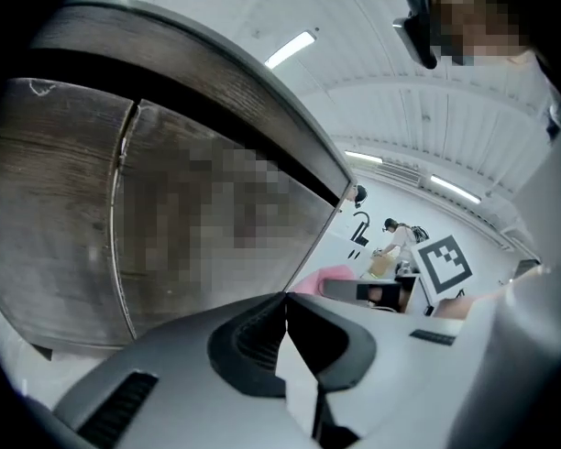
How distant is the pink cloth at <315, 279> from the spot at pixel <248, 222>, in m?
Roughly 0.130 m.

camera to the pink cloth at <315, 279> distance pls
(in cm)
19.4 cm or so.

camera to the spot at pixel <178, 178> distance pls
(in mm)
That's 120 mm.

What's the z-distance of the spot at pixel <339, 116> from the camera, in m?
Roughly 2.601 m.

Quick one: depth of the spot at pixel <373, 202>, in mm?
Around 3590 mm.

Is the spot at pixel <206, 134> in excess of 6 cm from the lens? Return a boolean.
true

